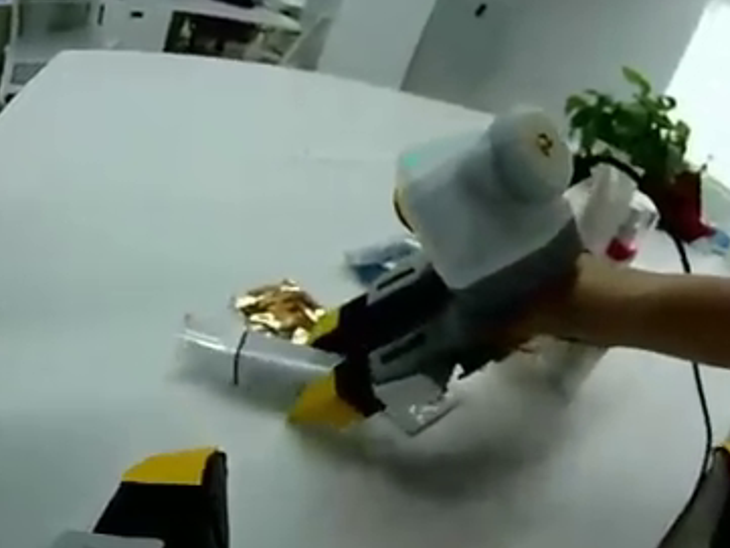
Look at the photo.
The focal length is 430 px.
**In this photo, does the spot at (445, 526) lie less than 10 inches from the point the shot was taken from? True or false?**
True

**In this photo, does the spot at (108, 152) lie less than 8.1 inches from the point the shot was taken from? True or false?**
False

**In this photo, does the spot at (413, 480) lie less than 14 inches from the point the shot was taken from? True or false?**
True

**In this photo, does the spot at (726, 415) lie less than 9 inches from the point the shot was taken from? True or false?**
False

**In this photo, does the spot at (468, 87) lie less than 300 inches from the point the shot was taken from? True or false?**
True

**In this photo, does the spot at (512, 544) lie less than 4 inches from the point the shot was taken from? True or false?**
False

